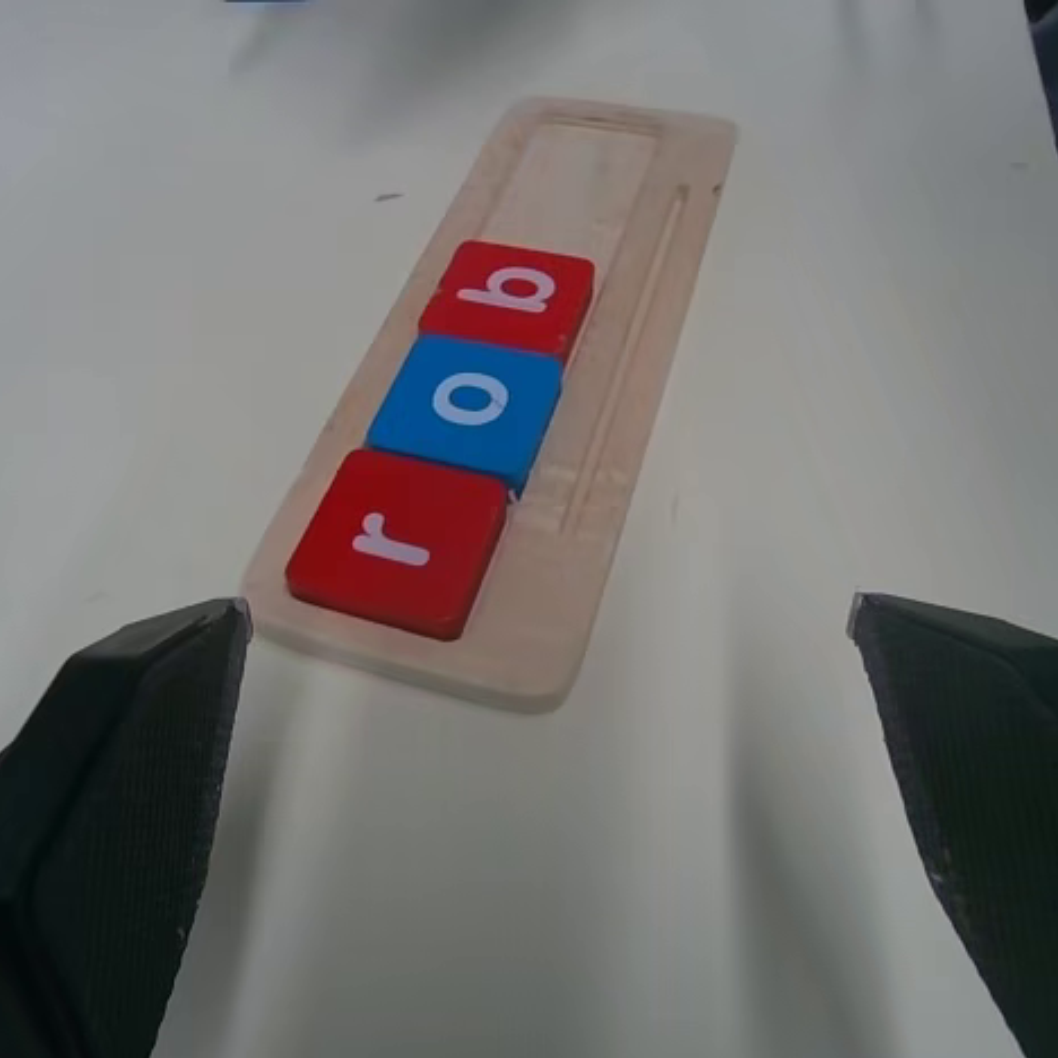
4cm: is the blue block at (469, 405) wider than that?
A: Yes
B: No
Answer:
B
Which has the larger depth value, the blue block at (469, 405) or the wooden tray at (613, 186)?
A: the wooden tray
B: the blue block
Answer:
A
